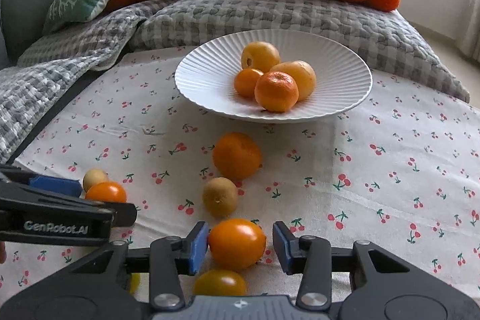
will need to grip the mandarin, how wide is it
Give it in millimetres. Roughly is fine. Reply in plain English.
About 37 mm, judging by the image.

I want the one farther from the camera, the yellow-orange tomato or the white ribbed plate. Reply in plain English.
Farther: the white ribbed plate

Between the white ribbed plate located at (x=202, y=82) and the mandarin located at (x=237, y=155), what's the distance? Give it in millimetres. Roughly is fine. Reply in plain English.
About 116 mm, straight-line.

